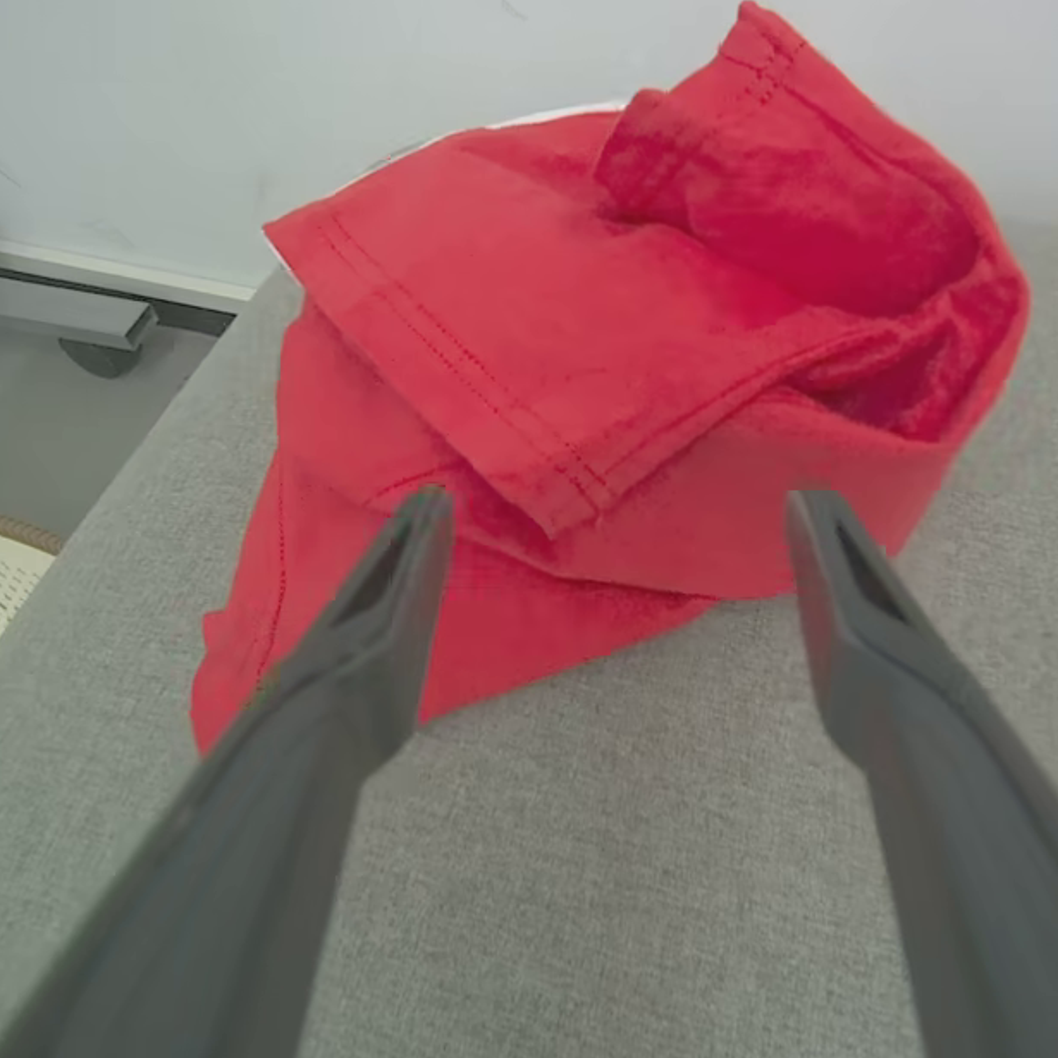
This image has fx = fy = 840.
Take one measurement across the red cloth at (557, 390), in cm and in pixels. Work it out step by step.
True span ≈ 13.8 cm
Endpoints: (445, 139), (664, 629)
Span in pixels = √((664 - 445)² + (629 - 139)²) = 537 px
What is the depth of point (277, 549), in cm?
23.2
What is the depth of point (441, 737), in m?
0.218
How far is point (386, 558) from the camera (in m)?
0.092
